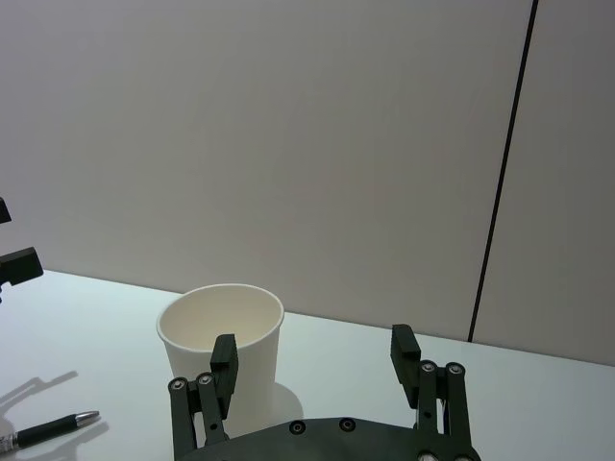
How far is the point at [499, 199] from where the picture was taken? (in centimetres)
36.3 centimetres
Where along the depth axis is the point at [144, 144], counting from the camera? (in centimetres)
45.4 centimetres
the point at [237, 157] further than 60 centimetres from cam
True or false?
False
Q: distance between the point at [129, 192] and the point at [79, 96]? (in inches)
5.0 inches
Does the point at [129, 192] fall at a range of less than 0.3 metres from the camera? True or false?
False
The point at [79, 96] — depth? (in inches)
17.9 inches
